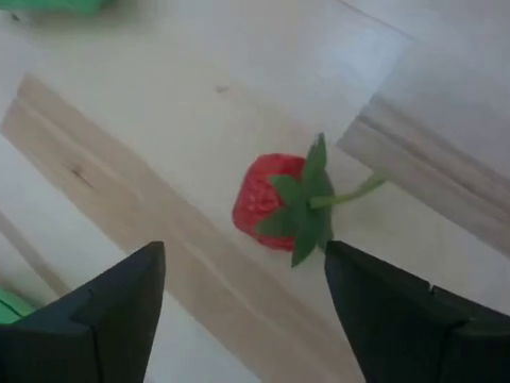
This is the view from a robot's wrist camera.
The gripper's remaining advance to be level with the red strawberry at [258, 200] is 0.6 cm.
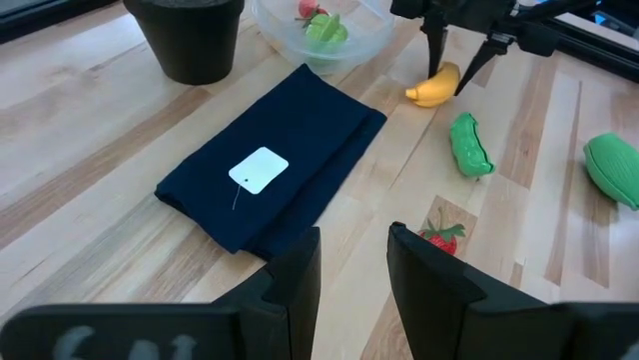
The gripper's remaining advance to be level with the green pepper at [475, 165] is 22.0 cm.
